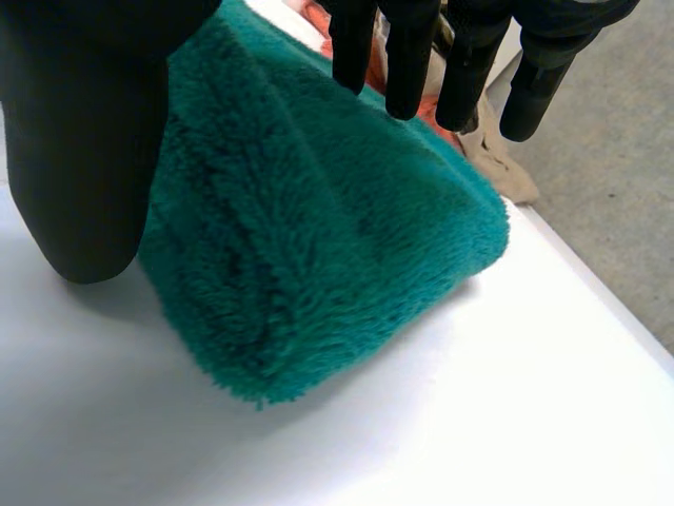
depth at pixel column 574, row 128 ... 73cm
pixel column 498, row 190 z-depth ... 56cm
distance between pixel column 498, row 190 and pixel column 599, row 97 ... 33cm
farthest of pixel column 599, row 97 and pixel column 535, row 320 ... pixel column 599, row 97
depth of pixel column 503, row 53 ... 83cm
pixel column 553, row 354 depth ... 25cm
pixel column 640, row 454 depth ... 23cm
